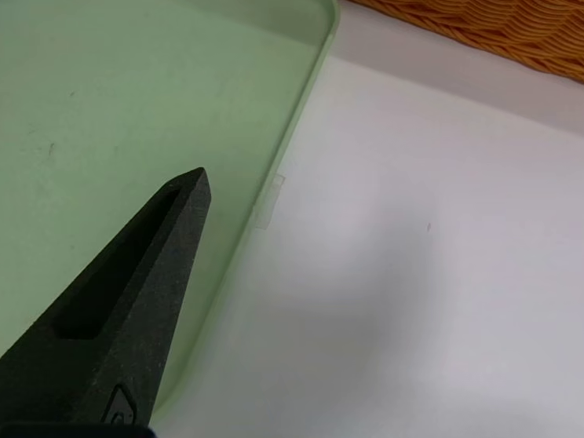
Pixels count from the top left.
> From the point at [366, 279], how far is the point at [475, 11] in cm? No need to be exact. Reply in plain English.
I'd say 16 cm.
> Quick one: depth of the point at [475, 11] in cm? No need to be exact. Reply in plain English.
Its depth is about 27 cm.
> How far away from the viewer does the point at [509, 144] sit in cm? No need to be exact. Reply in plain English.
Maybe 27 cm.
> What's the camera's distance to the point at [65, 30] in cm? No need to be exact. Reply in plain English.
Roughly 30 cm from the viewpoint.
